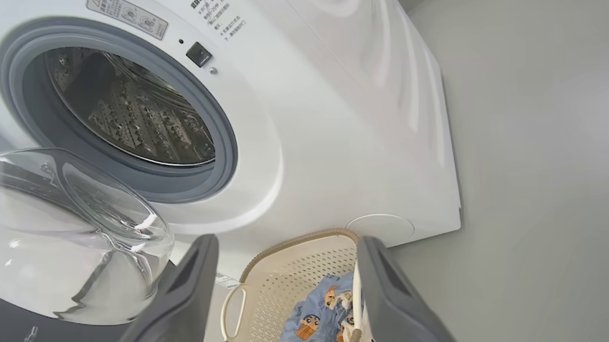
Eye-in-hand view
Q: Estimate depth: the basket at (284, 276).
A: Looks like 70.5 centimeters.
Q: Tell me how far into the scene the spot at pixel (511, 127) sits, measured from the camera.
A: Estimated at 64.8 centimeters.
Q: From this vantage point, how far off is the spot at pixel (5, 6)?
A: The spot at pixel (5, 6) sits about 37.5 centimeters away.
